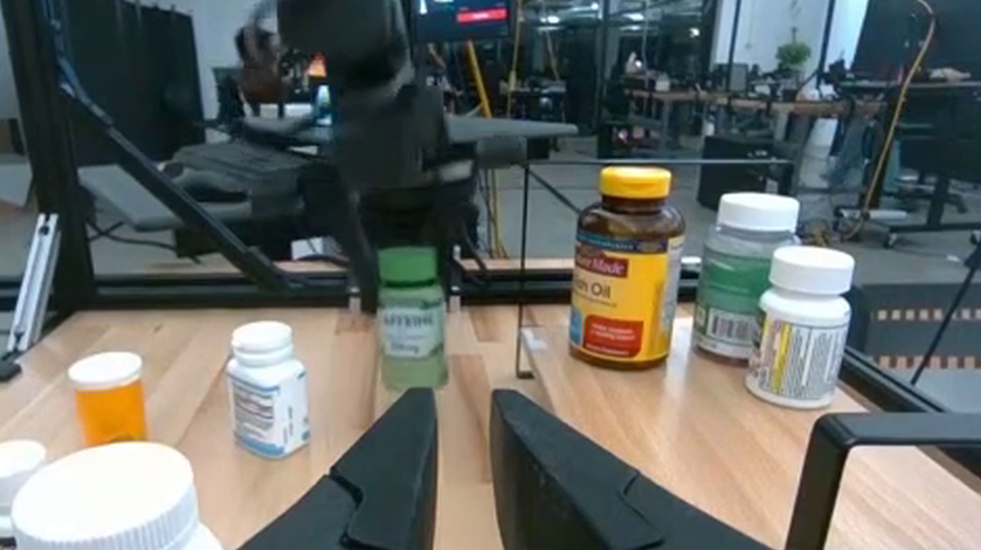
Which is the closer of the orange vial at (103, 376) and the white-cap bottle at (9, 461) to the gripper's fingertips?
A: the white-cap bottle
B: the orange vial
A: the white-cap bottle
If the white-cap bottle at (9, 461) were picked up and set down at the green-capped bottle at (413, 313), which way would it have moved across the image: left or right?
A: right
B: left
A: right
